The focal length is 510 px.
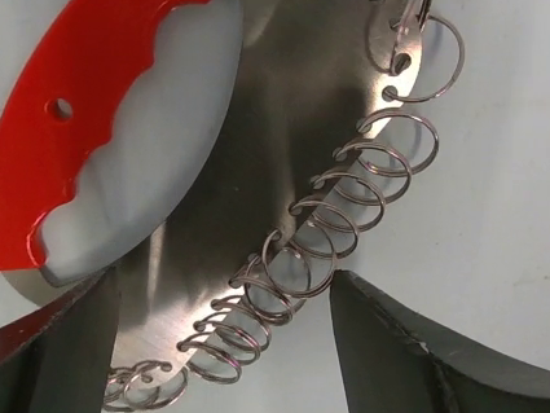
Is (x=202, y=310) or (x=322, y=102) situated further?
(x=202, y=310)

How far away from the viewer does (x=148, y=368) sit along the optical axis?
0.17 metres

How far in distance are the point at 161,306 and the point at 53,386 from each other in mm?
74

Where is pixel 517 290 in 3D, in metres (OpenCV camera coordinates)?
(0.077, 0.027, 0.168)

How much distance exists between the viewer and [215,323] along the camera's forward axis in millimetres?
168

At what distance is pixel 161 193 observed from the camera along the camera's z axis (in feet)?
0.50

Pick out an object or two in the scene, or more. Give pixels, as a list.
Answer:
- keyring (87, 105)

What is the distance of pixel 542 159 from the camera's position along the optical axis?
154 millimetres

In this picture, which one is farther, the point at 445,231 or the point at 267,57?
the point at 445,231

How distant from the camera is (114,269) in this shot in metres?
0.14

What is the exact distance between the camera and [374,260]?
16.2cm

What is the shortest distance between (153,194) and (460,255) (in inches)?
3.82

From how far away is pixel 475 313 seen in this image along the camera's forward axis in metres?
0.17

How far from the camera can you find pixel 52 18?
133 millimetres

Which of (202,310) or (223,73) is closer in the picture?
(223,73)

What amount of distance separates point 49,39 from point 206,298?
9.0 cm

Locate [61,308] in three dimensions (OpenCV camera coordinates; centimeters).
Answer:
(-4.6, 2.2, 10.5)

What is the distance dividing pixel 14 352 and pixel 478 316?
14.3 centimetres
